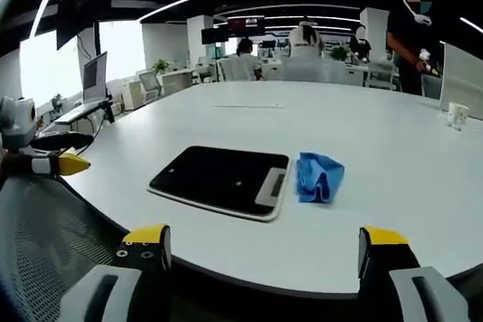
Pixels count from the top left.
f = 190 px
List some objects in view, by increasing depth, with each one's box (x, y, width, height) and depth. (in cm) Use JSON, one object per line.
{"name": "blue cloth", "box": [296, 152, 48, 51], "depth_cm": 24.4}
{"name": "black digital scale", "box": [148, 146, 141, 75], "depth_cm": 29.2}
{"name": "gray mesh chair", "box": [218, 57, 36, 25], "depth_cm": 236.3}
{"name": "computer monitor", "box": [227, 17, 39, 20], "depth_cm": 278.3}
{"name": "gray mesh chair", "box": [139, 71, 22, 32], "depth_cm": 293.7}
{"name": "green potted plant", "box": [330, 46, 17, 15], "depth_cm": 298.7}
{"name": "computer monitor", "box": [201, 27, 27, 18], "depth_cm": 380.2}
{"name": "green potted plant", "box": [152, 59, 18, 15], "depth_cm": 397.0}

